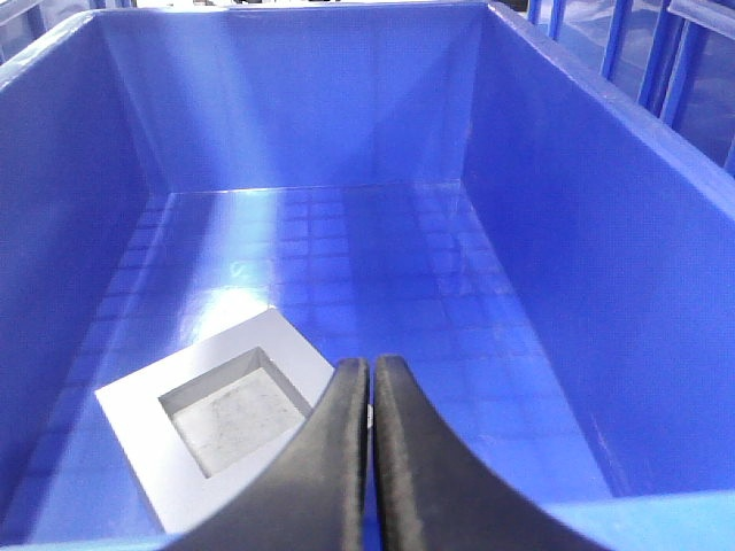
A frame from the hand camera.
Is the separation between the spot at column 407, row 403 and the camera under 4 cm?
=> no
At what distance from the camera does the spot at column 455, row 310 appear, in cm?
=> 40.6
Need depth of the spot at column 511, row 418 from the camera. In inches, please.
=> 12.9
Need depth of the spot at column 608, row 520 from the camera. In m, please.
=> 0.108
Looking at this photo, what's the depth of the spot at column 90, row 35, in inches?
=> 17.3
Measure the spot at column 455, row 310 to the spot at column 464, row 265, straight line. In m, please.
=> 0.055
